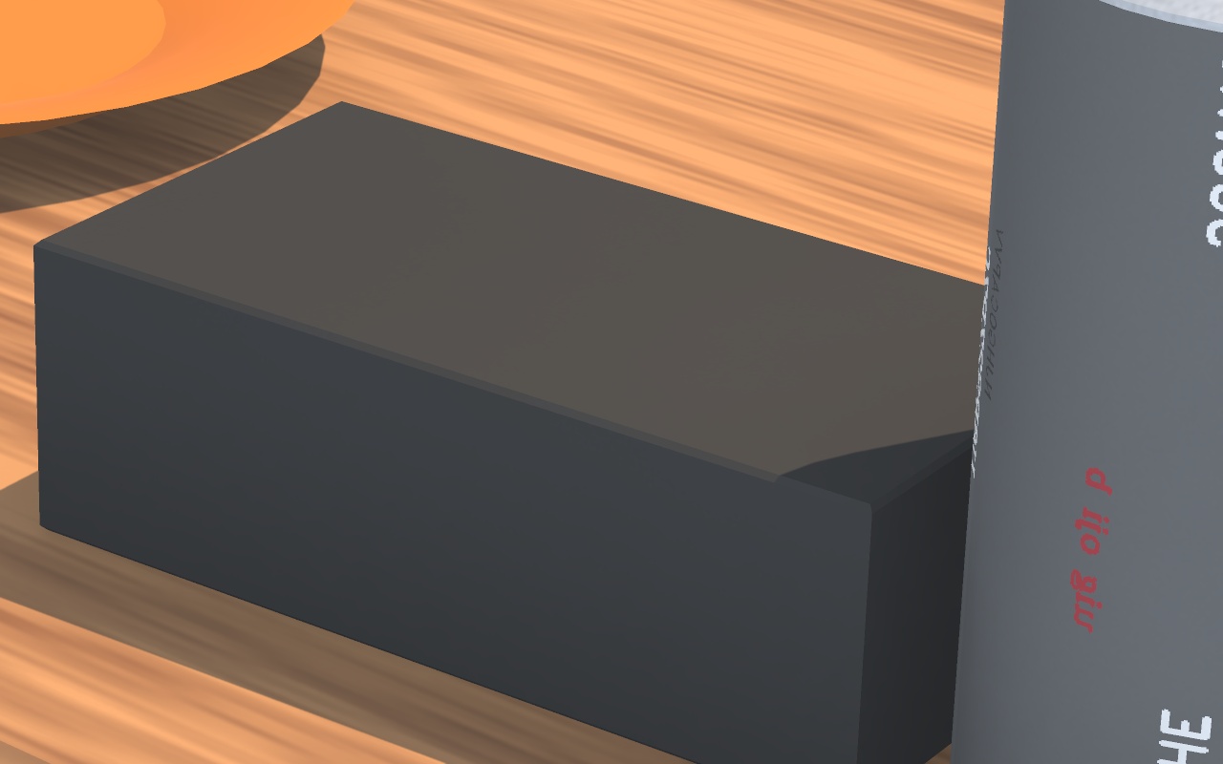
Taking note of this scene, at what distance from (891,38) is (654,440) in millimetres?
273

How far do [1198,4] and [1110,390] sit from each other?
4.8 cm

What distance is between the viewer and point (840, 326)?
602 millimetres

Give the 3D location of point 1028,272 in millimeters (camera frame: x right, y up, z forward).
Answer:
(48, 13, 526)

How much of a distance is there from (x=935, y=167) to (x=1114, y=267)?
0.852 ft

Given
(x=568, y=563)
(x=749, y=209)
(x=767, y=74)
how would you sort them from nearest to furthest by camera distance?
1. (x=568, y=563)
2. (x=749, y=209)
3. (x=767, y=74)

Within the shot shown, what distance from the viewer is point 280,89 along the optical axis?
0.797 meters

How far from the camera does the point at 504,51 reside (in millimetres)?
818

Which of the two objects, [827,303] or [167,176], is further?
[167,176]

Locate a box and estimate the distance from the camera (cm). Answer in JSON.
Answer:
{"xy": [528, 434], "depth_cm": 58.1}

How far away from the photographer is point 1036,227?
52.3cm

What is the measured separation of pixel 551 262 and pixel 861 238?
13.5 cm

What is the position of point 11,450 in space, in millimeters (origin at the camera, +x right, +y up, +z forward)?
(-87, -10, 662)

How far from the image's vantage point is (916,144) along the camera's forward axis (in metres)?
0.782

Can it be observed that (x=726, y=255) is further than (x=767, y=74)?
No

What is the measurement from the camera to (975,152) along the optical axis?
780 millimetres

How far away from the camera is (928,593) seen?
1.877 ft

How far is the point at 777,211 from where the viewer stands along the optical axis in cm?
75.3
